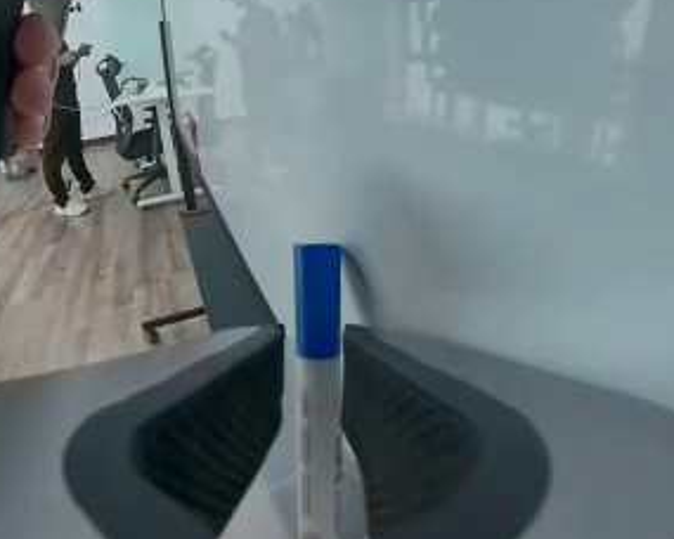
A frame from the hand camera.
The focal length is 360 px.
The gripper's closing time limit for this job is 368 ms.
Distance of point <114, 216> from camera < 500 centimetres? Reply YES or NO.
YES
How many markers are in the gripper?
There is one marker in the gripper.
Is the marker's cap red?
No, the marker's cap is blue.
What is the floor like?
The floor looks like light wooden planks.
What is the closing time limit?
The closing time limit is 368 ms.
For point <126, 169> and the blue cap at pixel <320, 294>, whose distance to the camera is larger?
Point <126, 169>
